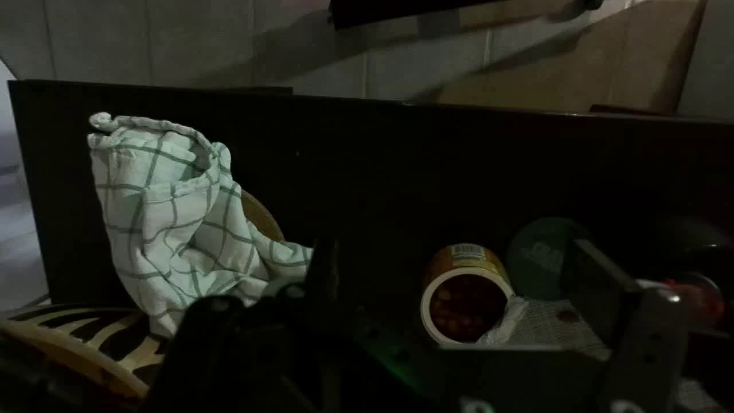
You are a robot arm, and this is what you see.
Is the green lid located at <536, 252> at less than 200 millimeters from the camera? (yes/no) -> no
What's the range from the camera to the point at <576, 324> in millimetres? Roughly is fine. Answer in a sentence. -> It's roughly 430 millimeters from the lens.
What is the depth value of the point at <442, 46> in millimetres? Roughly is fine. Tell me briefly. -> About 673 millimeters.
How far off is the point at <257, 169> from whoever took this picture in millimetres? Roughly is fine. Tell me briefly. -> Roughly 440 millimeters.
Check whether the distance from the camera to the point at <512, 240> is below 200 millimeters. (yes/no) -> no
